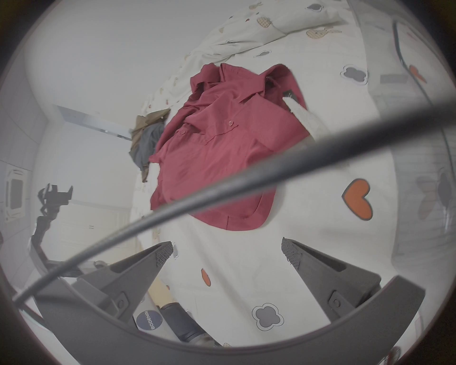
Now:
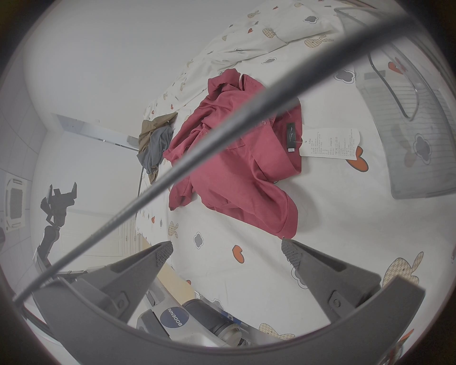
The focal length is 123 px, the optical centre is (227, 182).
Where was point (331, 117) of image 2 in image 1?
[331, 129]
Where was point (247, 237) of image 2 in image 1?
[214, 263]
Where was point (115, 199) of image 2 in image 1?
[114, 191]
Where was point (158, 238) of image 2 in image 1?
[146, 238]
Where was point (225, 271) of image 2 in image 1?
[195, 288]
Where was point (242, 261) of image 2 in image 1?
[209, 285]
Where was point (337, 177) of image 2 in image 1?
[325, 220]
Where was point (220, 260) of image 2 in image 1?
[191, 276]
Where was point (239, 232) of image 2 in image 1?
[207, 254]
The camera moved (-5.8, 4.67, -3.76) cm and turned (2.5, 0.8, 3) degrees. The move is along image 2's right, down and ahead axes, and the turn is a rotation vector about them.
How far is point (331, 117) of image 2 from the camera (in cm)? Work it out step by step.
Same point in image 1: (331, 129)
Lens distortion: too large to triangulate
Estimated depth ≈ 15.7 cm
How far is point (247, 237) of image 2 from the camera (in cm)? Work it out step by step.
Same point in image 1: (214, 263)
Lens distortion: too large to triangulate
Estimated depth ≈ 23.0 cm
